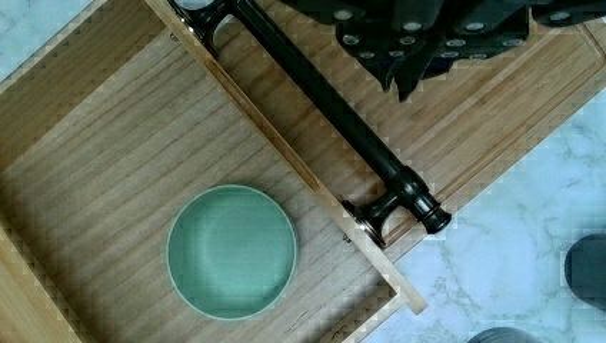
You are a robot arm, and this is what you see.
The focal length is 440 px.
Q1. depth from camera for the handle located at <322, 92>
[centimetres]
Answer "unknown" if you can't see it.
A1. 37.1

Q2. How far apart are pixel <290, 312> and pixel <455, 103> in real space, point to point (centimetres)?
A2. 25.6

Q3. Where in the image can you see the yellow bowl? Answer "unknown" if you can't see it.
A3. unknown

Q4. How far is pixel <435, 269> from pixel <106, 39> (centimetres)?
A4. 38.3

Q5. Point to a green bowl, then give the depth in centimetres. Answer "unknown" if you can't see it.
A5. <233, 252>, 41.9 cm

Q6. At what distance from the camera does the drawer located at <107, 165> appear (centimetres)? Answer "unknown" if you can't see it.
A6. 44.6

